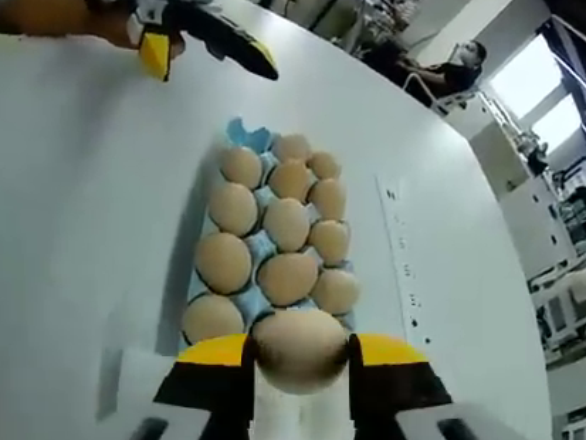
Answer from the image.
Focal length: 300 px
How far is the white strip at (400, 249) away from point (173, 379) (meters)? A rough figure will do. It comes to 0.37 meters.
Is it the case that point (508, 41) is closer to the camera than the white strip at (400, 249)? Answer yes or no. No.
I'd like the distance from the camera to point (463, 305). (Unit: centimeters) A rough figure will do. Roughly 42 centimeters.
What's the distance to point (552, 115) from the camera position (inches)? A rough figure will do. Approximately 166 inches.
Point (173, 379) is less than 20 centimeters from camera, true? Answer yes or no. Yes.
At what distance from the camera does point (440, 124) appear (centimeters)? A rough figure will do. I'd estimate 85 centimeters.
